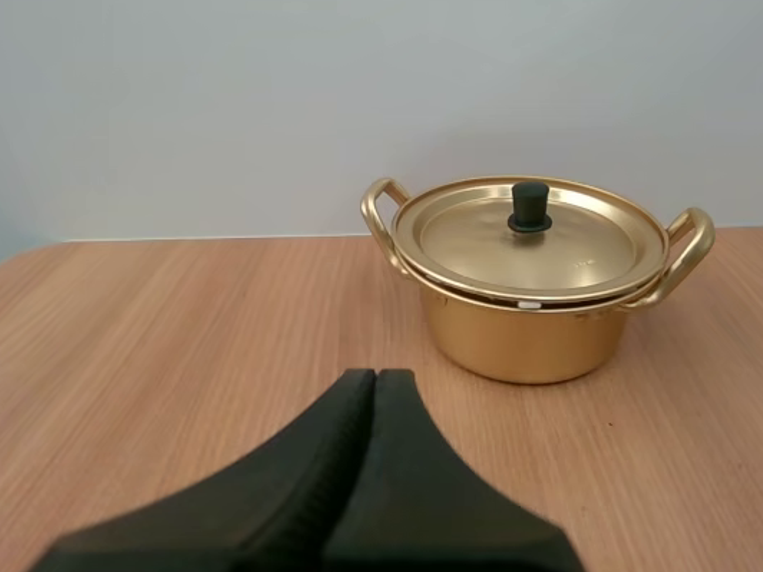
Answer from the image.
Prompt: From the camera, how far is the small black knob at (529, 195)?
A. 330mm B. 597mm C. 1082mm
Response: A

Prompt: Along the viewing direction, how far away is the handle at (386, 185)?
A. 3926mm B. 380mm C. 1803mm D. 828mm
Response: B

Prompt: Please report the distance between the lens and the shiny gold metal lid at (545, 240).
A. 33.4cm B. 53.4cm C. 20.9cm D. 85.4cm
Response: A

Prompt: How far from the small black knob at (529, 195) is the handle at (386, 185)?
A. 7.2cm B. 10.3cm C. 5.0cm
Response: B

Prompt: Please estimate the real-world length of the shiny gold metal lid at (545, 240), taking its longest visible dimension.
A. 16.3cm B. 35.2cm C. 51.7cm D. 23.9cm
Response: A

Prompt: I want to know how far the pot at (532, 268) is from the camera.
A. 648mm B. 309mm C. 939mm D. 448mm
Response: B

